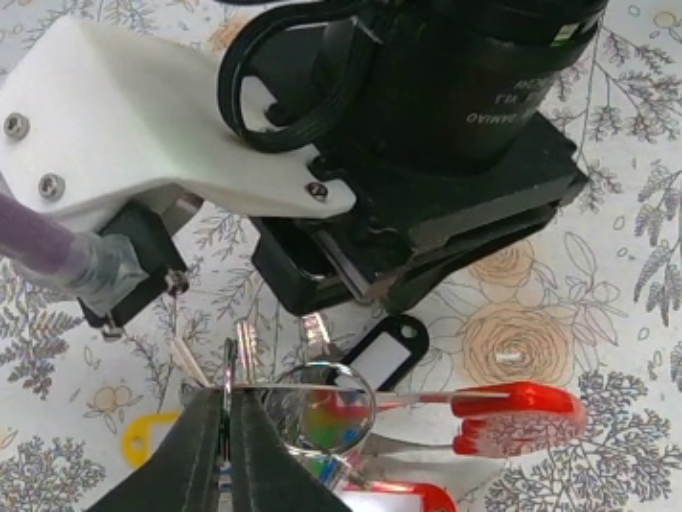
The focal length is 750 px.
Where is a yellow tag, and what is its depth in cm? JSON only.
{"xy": [144, 426], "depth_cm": 30.1}
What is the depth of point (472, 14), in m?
0.151
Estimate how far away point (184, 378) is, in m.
0.307
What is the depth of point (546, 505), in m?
0.257
